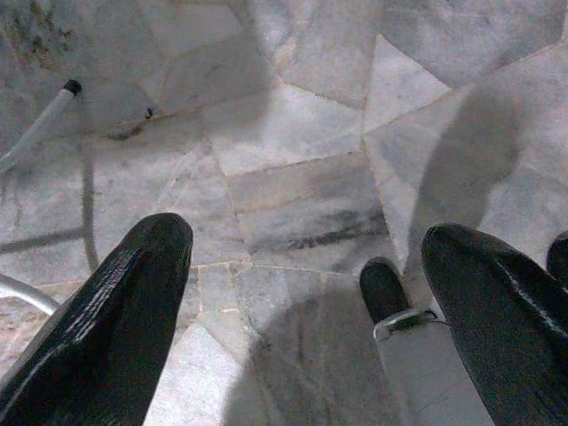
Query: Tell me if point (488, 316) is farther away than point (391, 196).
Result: No.
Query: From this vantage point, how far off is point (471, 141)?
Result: Approx. 62.8 cm.
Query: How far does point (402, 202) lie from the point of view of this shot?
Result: Approx. 63.6 cm.
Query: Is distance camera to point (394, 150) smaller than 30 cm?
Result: No.
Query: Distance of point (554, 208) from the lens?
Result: Approx. 60.1 cm.
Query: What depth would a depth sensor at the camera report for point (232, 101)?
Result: Approx. 69.5 cm.
